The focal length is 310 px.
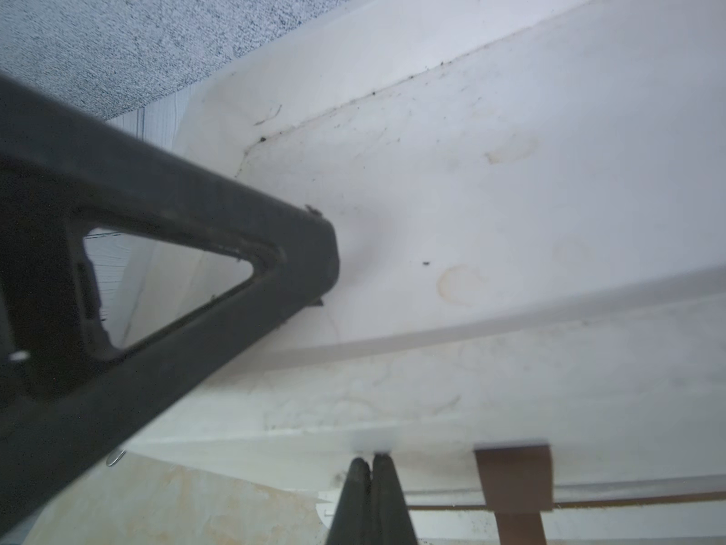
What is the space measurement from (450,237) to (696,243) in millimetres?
56

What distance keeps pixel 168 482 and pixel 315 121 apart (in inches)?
16.46

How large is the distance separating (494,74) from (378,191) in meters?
0.066

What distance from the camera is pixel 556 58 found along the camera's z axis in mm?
115

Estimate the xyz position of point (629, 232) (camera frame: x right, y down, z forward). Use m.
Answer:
(0.066, -0.009, 0.074)

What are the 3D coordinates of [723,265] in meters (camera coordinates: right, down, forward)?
(0.077, -0.002, 0.063)

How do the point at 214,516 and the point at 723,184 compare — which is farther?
the point at 214,516

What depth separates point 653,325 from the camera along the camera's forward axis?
58mm

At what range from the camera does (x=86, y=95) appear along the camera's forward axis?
437mm

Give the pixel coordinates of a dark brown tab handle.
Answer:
(515,476)

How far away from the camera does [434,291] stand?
0.088 meters

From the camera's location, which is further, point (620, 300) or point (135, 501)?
point (135, 501)

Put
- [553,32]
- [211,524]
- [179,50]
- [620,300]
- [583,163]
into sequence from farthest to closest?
[179,50] → [211,524] → [553,32] → [583,163] → [620,300]

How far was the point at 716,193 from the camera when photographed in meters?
0.070

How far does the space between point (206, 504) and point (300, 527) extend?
12.0cm

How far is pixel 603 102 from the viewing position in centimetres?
9.7

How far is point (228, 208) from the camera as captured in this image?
0.064 meters

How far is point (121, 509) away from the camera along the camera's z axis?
36.3cm
